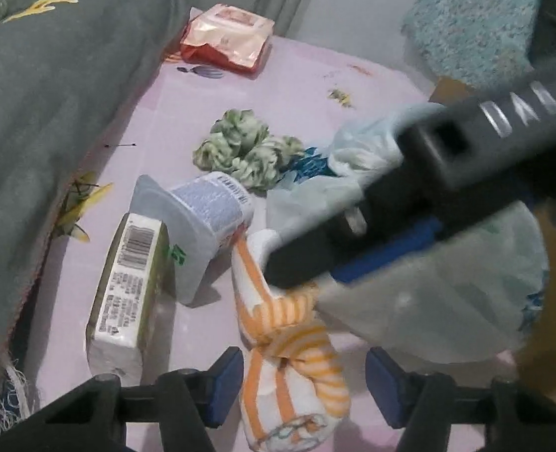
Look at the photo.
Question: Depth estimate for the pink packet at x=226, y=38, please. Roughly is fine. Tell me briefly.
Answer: About 18in.

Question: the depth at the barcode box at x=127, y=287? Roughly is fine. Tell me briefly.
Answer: About 6in from the camera.

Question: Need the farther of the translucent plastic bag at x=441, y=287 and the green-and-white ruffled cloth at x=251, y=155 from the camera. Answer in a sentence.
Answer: The farther one is the green-and-white ruffled cloth.

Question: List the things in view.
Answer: Barcode box, striped cloth, ruffled cloth, plastic bag, red packet, grey fabric

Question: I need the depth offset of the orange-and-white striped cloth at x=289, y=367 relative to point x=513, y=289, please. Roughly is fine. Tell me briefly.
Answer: Estimated -2in.

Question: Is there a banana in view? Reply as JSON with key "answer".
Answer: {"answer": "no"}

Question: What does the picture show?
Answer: A black gripper is over a pale pink surface with assorted small items and a plastic bag on it.

